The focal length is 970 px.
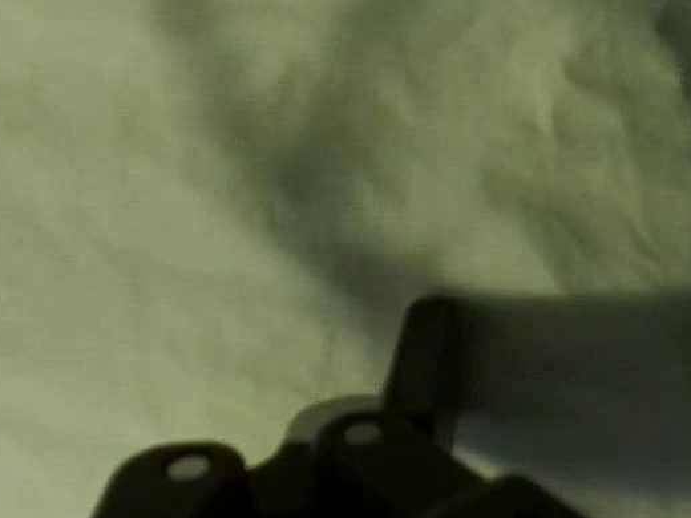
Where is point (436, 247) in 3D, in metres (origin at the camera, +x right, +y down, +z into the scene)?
(0.015, -0.002, 0.156)

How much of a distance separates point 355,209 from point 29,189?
61mm

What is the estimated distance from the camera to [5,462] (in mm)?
197

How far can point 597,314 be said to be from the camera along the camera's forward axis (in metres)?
0.147

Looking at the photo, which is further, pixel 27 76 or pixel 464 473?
pixel 27 76

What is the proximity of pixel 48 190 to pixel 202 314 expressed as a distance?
36 millimetres

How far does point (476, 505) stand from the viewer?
3.74 inches

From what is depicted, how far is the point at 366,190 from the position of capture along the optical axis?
0.159 metres

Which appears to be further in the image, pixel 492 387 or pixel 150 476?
pixel 492 387

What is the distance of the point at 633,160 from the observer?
142mm

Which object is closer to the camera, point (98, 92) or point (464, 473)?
point (464, 473)

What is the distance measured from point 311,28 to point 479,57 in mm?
28

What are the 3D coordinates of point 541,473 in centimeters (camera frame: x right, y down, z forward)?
(3.2, 3.5, 15.6)

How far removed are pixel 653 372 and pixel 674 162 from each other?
3.3 cm

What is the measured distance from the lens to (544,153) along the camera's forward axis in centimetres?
14.7

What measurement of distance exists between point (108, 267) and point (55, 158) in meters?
0.021

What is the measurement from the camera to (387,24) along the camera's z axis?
0.153 metres

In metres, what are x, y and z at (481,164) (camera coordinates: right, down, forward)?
(0.021, -0.015, 0.151)

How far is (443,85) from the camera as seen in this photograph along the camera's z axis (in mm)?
152

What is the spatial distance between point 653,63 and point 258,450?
9.3 centimetres

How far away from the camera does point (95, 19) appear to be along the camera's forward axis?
0.566 ft
